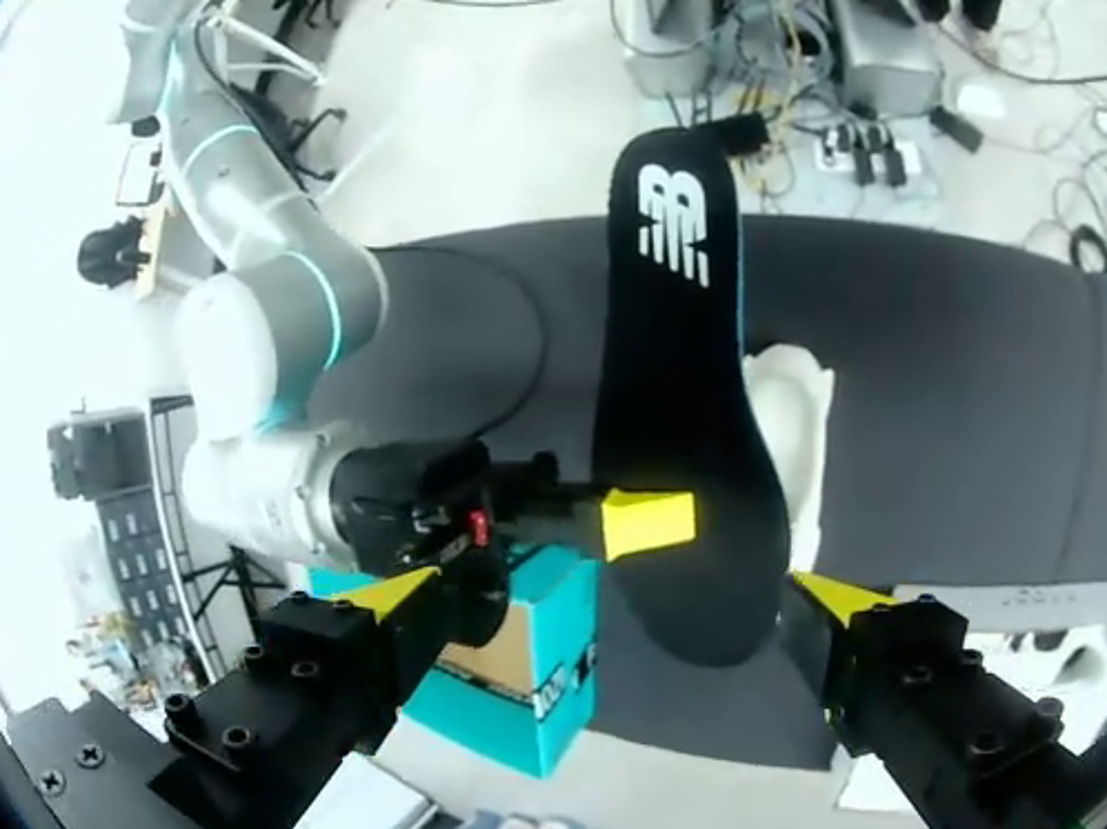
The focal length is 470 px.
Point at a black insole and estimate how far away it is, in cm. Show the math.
Position in the image: (676, 427)
Endpoints: (596, 413), (743, 390)
Span in pixels = √((743 − 596)² + (413 − 390)²) = 149 px
Real span ≈ 6.5 cm
Distance from the camera = focal length × real span / span in pixels = 470 × 6.5 / 149 = 20.5 cm
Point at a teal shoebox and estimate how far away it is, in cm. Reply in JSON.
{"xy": [514, 698], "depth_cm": 59.2}
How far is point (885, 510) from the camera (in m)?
0.430
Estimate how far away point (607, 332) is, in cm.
20.4
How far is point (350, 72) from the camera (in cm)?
167.3
